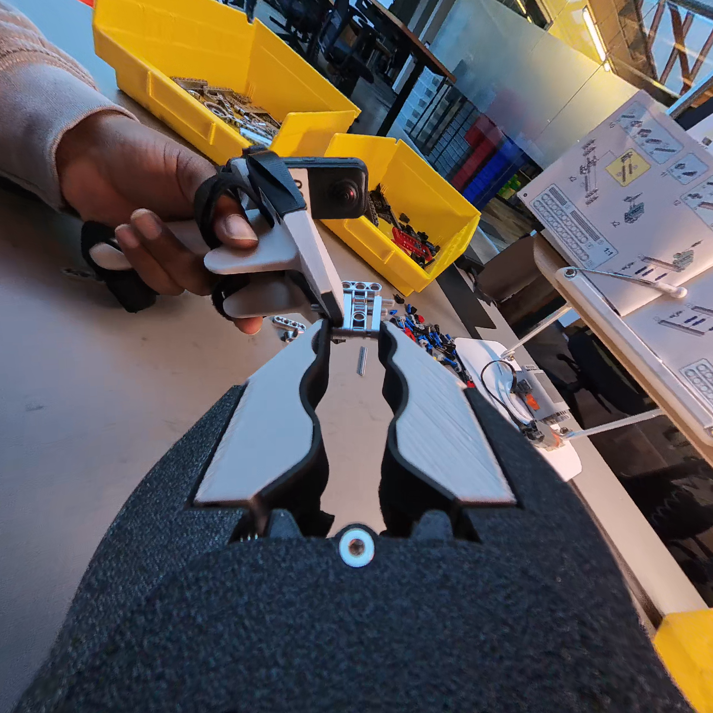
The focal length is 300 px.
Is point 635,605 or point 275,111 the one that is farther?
point 275,111

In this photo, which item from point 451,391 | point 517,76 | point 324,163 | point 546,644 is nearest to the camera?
point 546,644

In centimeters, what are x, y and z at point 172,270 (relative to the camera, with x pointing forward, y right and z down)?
(17.9, -11.0, -5.1)

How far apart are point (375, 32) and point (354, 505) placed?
416.1 cm

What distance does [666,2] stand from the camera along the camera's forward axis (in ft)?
10.860

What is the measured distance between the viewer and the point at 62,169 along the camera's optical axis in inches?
6.79

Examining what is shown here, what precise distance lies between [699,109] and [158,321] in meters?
0.552

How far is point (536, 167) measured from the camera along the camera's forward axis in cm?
408.5

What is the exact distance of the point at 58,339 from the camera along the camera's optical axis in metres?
0.178

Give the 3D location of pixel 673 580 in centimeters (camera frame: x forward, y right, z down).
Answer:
(40.0, 42.3, 29.9)

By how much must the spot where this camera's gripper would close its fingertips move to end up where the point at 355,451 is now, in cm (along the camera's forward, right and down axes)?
(9.4, 0.0, 9.3)

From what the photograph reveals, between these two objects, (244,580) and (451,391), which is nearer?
(244,580)

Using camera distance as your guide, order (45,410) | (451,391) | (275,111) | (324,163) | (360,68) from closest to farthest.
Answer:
(451,391)
(45,410)
(324,163)
(275,111)
(360,68)

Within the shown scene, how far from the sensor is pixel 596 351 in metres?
1.843

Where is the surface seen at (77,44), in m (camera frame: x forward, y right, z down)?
(0.357, -0.332, -0.373)

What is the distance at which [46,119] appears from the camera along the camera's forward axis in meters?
0.159

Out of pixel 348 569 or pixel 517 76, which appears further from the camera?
pixel 517 76

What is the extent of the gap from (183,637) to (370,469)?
0.696 feet

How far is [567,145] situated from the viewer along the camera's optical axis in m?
3.547

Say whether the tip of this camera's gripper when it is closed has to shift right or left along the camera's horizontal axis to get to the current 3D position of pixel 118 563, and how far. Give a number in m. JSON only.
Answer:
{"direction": "left", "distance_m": 0.042}

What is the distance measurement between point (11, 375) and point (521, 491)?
236 mm

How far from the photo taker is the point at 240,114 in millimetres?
475

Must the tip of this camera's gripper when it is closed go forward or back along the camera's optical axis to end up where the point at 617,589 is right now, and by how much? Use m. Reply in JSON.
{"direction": "back", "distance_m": 0.102}

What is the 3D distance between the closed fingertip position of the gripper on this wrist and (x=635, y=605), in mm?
457

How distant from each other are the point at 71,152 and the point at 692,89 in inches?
220.09

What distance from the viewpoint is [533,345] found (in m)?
2.673

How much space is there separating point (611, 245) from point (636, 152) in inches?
3.48
